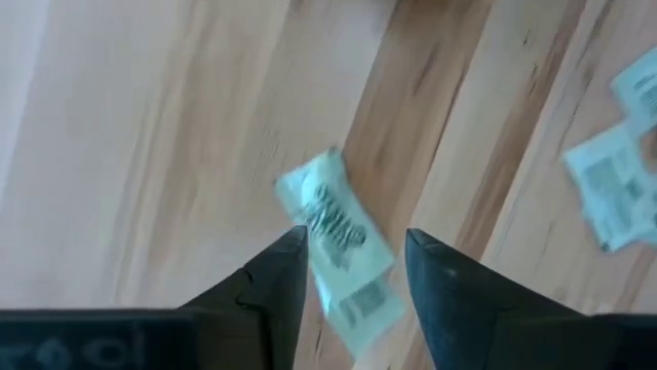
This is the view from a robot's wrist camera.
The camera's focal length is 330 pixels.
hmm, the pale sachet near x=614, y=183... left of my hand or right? Right
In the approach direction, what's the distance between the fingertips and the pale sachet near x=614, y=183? 6.7cm
